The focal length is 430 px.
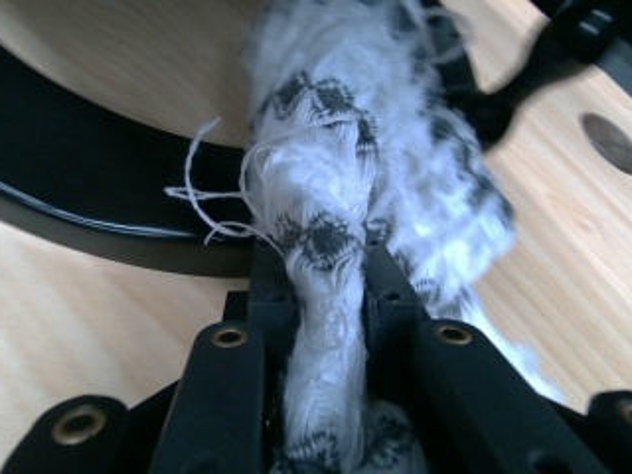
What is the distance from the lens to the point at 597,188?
0.244m

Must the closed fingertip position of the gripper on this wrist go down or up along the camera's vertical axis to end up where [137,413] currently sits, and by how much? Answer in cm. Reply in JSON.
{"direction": "down", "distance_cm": 1.8}

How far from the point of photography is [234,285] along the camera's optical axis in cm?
10.5

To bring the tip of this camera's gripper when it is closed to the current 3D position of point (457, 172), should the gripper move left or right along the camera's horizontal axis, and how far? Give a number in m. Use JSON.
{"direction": "right", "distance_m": 0.036}

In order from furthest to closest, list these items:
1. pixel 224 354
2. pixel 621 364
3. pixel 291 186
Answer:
pixel 621 364, pixel 291 186, pixel 224 354

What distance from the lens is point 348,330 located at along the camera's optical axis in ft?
0.254

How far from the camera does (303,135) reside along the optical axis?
0.093 meters

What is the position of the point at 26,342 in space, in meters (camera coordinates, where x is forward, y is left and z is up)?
(0.093, 0.067, -0.025)

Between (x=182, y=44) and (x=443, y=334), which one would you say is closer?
(x=443, y=334)

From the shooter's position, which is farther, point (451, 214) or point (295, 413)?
point (451, 214)

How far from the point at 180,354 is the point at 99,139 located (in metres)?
0.066

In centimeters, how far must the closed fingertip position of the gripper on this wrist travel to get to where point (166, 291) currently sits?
4.0

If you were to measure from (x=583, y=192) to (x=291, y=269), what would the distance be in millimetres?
211

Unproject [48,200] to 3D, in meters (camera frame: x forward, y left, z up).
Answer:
(0.104, 0.069, 0.009)

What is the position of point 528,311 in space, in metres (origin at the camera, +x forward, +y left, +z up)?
(0.173, -0.081, -0.029)

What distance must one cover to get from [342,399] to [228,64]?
0.139 meters

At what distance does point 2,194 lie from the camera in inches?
3.94

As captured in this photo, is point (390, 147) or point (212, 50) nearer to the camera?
point (390, 147)

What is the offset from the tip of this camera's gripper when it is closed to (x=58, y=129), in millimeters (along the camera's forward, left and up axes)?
(2, 72, 39)

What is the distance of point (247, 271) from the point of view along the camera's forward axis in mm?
108

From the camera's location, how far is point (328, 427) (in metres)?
0.068

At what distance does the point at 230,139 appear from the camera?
0.147 meters

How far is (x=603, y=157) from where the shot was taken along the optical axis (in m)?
0.266

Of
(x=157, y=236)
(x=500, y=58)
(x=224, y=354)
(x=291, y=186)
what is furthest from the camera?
(x=500, y=58)

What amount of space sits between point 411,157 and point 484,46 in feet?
0.678

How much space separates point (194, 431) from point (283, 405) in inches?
0.84

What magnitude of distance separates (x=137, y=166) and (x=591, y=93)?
0.311 metres
